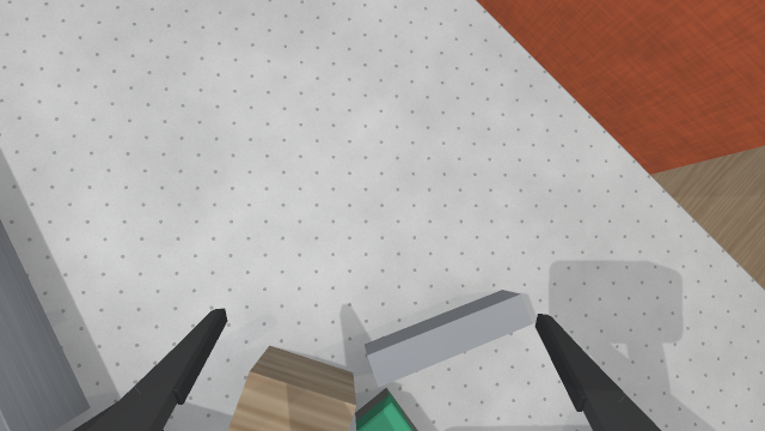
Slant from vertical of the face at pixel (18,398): 0°
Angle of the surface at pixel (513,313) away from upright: 90°
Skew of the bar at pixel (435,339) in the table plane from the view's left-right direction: 20°
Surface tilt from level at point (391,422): 0°
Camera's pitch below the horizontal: 82°
